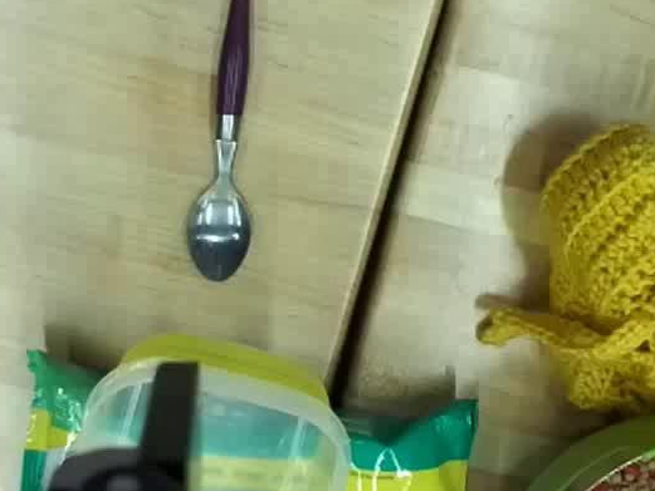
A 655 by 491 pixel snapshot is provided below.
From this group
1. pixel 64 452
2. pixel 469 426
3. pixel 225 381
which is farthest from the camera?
pixel 469 426

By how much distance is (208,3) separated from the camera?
1.499 feet

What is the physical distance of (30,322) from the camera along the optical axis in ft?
1.558

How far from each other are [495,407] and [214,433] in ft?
0.539

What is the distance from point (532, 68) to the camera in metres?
0.483

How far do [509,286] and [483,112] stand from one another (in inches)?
3.72

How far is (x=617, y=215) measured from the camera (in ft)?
1.414

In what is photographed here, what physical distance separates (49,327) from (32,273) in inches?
1.18

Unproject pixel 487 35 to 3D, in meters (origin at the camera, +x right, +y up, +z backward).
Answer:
(0.080, 0.105, -0.477)

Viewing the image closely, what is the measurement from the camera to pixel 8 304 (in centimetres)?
47.2

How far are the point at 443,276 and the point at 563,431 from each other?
0.116 m

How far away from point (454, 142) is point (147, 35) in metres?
0.164

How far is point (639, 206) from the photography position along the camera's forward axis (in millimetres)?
428

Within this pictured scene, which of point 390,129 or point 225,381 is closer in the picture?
point 225,381

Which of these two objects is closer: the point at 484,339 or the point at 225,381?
the point at 225,381

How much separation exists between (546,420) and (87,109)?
11.77 inches

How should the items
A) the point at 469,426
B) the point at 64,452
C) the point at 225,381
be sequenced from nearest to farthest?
the point at 225,381
the point at 64,452
the point at 469,426

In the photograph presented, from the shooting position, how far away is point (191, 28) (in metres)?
0.458

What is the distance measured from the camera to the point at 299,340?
494 mm

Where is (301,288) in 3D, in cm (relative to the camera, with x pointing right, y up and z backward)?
(-1.4, -2.3, -48.9)

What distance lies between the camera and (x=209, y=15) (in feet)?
1.503

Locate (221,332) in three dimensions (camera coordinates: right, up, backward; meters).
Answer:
(-0.057, -0.047, -0.489)
